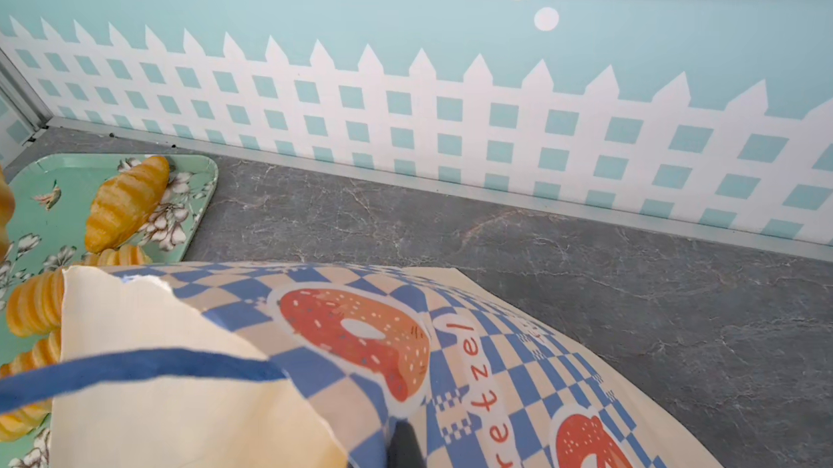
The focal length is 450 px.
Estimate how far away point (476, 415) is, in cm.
11.5
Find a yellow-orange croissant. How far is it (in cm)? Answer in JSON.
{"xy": [125, 203], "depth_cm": 54.2}
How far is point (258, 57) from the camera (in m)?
0.544
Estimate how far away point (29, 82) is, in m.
0.736
